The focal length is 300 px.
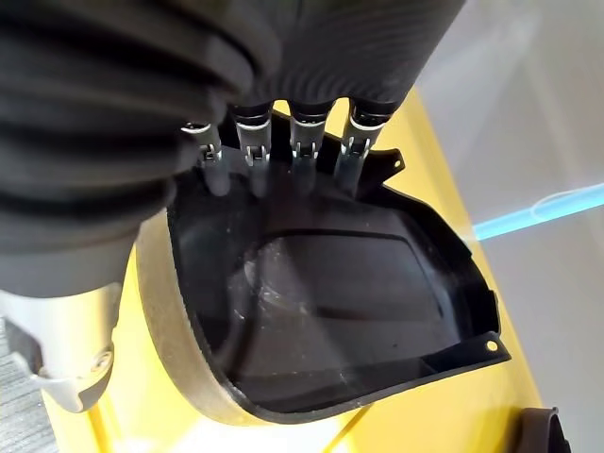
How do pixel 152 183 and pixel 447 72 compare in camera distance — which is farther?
pixel 447 72

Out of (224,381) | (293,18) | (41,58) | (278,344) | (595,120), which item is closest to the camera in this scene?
(41,58)

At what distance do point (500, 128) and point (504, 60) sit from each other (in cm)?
12.7

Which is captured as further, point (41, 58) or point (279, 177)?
point (279, 177)

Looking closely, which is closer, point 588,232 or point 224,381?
point 224,381

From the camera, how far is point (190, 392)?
0.106 m

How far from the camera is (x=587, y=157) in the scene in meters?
0.552

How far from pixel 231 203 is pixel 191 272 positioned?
0.147ft

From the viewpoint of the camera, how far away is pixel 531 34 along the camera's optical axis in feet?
1.791

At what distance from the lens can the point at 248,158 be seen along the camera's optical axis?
0.148 metres

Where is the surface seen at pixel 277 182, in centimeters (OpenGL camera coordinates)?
(-0.6, 3.7, -18.7)

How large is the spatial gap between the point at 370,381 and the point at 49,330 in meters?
0.152

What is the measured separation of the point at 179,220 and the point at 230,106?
0.194ft

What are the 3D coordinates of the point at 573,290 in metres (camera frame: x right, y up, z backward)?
(0.585, -0.101, -0.609)

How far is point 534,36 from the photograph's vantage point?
545 mm

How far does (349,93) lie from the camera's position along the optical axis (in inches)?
3.46

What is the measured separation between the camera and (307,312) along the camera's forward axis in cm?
17.2

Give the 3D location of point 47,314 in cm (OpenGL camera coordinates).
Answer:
(-5.4, -1.7, -6.8)

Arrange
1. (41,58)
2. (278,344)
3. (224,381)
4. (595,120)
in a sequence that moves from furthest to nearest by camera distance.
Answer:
(595,120)
(278,344)
(224,381)
(41,58)

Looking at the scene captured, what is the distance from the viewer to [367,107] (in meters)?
0.108

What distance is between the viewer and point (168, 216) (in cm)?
10.1

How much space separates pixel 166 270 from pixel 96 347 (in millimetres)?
30

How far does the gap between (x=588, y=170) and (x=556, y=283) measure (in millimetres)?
234
